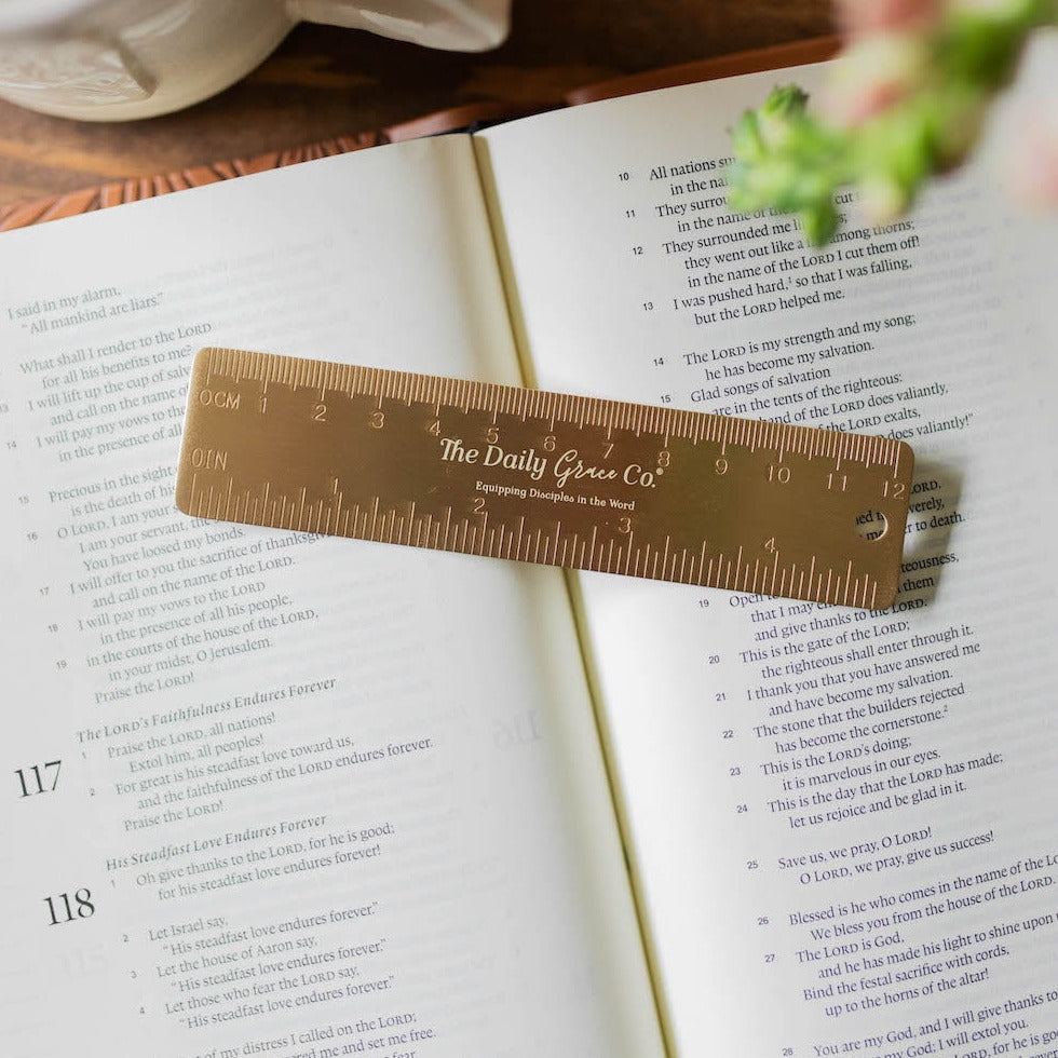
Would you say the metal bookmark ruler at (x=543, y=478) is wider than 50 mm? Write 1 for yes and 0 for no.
0
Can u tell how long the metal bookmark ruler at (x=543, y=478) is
124 mm
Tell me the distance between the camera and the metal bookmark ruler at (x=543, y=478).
266 mm
